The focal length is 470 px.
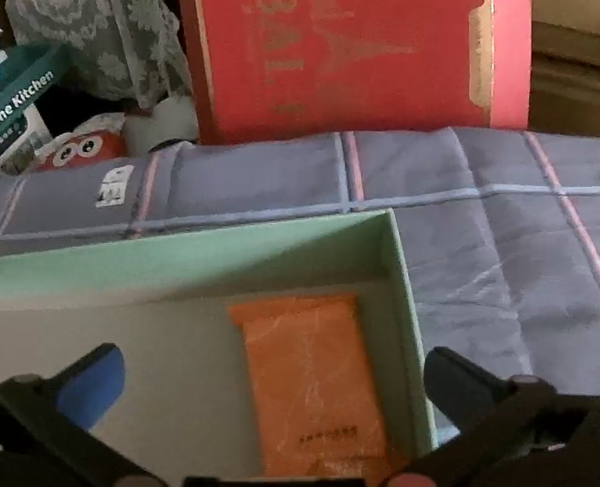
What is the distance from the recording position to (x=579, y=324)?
23.1 centimetres

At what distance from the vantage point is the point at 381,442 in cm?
19.1

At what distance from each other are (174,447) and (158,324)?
0.079 metres

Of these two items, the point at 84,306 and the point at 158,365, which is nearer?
the point at 158,365

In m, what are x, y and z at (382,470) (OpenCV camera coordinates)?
(0.038, 0.100, 0.186)

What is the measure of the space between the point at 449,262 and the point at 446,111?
189 mm

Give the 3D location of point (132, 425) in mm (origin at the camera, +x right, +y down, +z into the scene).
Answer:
(-91, 101, 230)

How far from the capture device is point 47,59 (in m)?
0.754

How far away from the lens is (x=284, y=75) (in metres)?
0.425

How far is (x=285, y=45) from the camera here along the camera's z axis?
0.409 m

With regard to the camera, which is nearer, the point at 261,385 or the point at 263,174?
the point at 261,385

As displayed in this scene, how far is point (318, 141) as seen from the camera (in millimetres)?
366

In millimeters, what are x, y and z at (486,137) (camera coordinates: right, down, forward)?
(151, -84, 347)

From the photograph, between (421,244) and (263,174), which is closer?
(421,244)

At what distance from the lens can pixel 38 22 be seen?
2.618ft

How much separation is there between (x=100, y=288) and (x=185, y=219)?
87 millimetres

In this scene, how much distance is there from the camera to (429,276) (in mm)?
271

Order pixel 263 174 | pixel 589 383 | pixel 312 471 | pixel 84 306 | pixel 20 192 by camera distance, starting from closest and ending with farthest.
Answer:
pixel 312 471, pixel 589 383, pixel 84 306, pixel 263 174, pixel 20 192

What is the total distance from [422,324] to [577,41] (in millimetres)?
392

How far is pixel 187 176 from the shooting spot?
1.174ft

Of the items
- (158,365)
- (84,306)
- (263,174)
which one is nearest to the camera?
(158,365)

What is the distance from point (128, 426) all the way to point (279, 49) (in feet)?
1.134

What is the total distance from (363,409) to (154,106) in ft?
2.620
